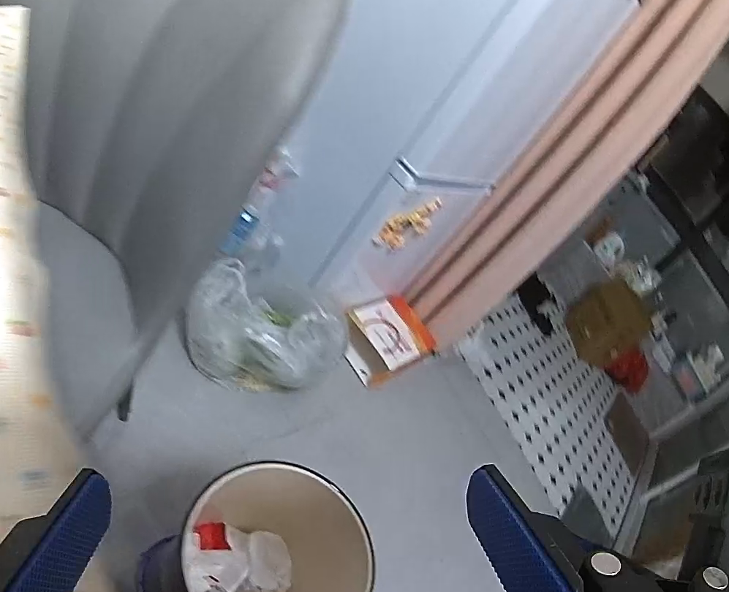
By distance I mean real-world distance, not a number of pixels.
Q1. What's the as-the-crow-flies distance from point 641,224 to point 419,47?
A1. 2340 millimeters

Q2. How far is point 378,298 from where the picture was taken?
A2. 1373 millimeters

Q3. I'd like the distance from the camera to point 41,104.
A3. 450 millimeters

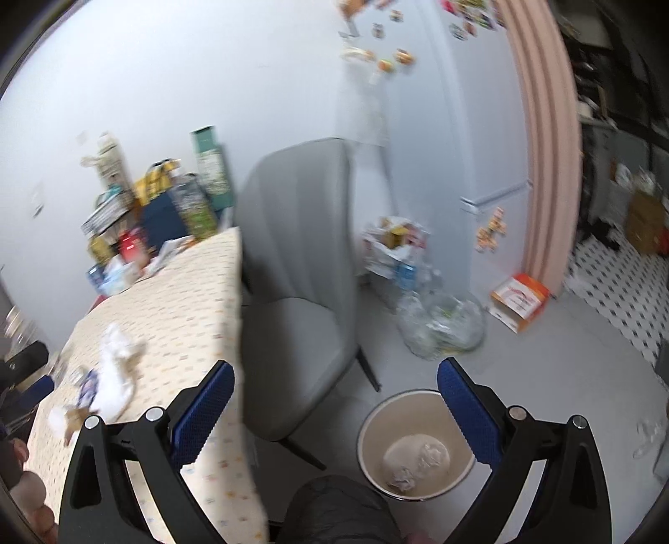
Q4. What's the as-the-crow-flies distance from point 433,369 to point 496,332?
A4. 355 millimeters

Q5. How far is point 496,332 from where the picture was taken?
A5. 983 millimeters

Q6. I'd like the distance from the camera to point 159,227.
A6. 662 millimeters

